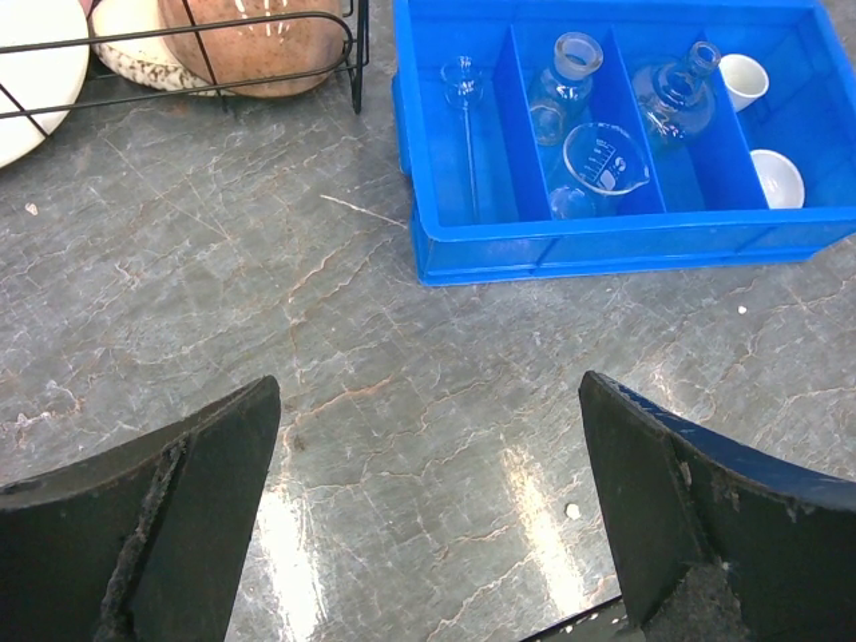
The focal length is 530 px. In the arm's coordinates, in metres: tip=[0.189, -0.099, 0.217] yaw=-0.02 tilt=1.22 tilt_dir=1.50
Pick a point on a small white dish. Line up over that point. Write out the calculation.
Small white dish: at (780, 177)
Where the gripper would land: (392, 456)
Offset right in the image ≈ 0.308 m
Offset up in the image ≈ 0.219 m
Image right, in the arm's axes = (cos(yaw), sin(yaw)) = (cos(-0.02), sin(-0.02)) = (1.000, -0.020)
Image up, in the arm's axes = (-sin(yaw), cos(yaw)) = (0.020, 1.000)
Move = offset right × image right + offset up × image up = 0.308 × (1.000, -0.020) + 0.219 × (0.020, 1.000) = (0.312, 0.213) m
New position = tip + move = (0.189, -0.099) + (0.312, 0.213) = (0.501, 0.114) m
Distance to move = √(0.312² + 0.213²) = 0.378 m
Lined up before the move (within 0.02 m)? 0.378 ≥ 0.02, so no
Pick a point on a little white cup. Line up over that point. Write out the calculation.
Little white cup: at (746, 80)
Where the gripper would land: (392, 456)
Offset right in the image ≈ 0.288 m
Offset up in the image ≈ 0.305 m
Image right, in the arm's axes = (cos(yaw), sin(yaw)) = (cos(-0.02), sin(-0.02)) = (1.000, -0.020)
Image up, in the arm's axes = (-sin(yaw), cos(yaw)) = (0.020, 1.000)
Move = offset right × image right + offset up × image up = 0.288 × (1.000, -0.020) + 0.305 × (0.020, 1.000) = (0.294, 0.299) m
New position = tip + move = (0.189, -0.099) + (0.294, 0.299) = (0.483, 0.200) m
Distance to move = √(0.294² + 0.299²) = 0.419 m
Lined up before the move (within 0.02 m)? 0.419 ≥ 0.02, so no
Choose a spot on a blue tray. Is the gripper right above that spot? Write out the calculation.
Blue tray: at (705, 228)
Where the gripper would land: (392, 456)
Offset right in the image ≈ 0.188 m
Offset up in the image ≈ 0.133 m
Image right, in the arm's axes = (cos(yaw), sin(yaw)) = (cos(-0.02), sin(-0.02)) = (1.000, -0.020)
Image up, in the arm's axes = (-sin(yaw), cos(yaw)) = (0.020, 1.000)
Move = offset right × image right + offset up × image up = 0.188 × (1.000, -0.020) + 0.133 × (0.020, 1.000) = (0.191, 0.129) m
New position = tip + move = (0.189, -0.099) + (0.191, 0.129) = (0.380, 0.030) m
Distance to move = √(0.191² + 0.129²) = 0.230 m
Lined up (within 0.02 m)? 0.230 ≥ 0.02, so no
